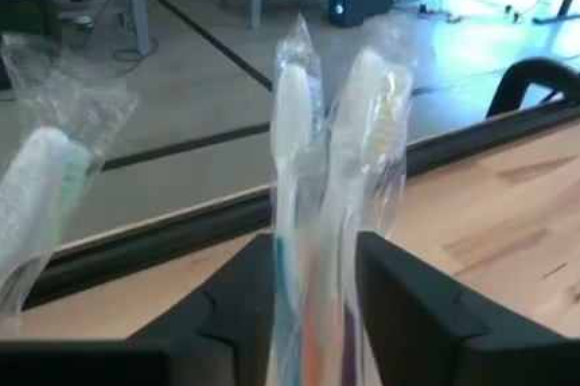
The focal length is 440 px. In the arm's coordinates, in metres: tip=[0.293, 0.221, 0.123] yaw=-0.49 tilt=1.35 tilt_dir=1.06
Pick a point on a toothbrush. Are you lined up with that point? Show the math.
Toothbrush: at (39, 190)
Spot straight below the gripper: (310, 309)
Error right in the image ≈ -0.060 m
Error up in the image ≈ -0.011 m (as if seen from straight overhead; perspective puts the point's pixel above the landing spot)
Image right, in the arm's axes = (cos(yaw), sin(yaw)) = (cos(-0.49), sin(-0.49)) = (0.882, -0.471)
Image up, in the arm's axes = (-sin(yaw), cos(yaw)) = (0.471, 0.882)
Move = error right × image right + error up × image up = -0.060 × (0.882, -0.471) + (-0.011) × (0.471, 0.882) = (-0.058, 0.019) m
New position = tip + move = (0.293, 0.221) + (-0.058, 0.019) = (0.235, 0.240) m
Distance to move = √((-0.058)² + 0.019²) = 0.061 m
Lined up (within 0.02 m)? 0.061 ≥ 0.02, so no
